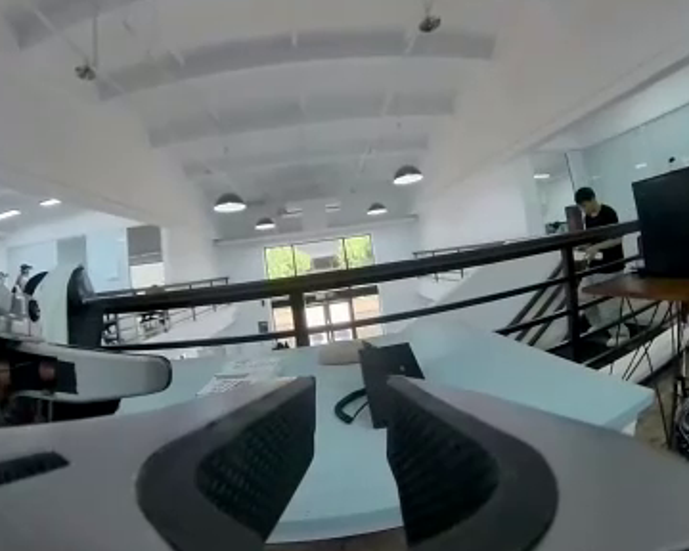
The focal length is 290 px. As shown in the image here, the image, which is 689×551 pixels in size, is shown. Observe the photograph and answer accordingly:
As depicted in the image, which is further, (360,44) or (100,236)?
(100,236)

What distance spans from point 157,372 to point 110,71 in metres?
4.511

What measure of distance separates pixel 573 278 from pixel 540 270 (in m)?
1.757

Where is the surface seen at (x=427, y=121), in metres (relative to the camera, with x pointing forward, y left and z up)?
(4.820, -1.572, 2.855)

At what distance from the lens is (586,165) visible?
377.4cm

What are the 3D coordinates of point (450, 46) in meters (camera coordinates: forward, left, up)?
(3.044, -1.448, 3.039)

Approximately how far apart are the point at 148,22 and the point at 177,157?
3.043 m

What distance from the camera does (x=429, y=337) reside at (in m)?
0.996

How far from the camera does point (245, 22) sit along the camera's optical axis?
7.867ft

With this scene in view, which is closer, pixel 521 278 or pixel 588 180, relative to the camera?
pixel 521 278

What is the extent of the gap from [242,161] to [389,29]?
3.678 m

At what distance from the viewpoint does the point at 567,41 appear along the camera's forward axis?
2.007 m

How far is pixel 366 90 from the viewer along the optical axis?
3.946 meters

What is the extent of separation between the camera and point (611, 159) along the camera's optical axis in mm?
3281

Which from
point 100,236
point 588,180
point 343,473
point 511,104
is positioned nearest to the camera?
point 343,473

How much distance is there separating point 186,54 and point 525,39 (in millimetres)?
4291

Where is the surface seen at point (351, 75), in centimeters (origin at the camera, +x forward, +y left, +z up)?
(357.4, -9.4, 286.6)

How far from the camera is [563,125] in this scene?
2509mm

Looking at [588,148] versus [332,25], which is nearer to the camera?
[332,25]

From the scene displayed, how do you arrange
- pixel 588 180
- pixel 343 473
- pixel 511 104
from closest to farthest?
pixel 343 473 → pixel 511 104 → pixel 588 180

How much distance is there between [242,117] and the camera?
13.658ft

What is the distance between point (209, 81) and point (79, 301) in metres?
3.704

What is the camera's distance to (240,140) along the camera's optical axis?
15.292 feet
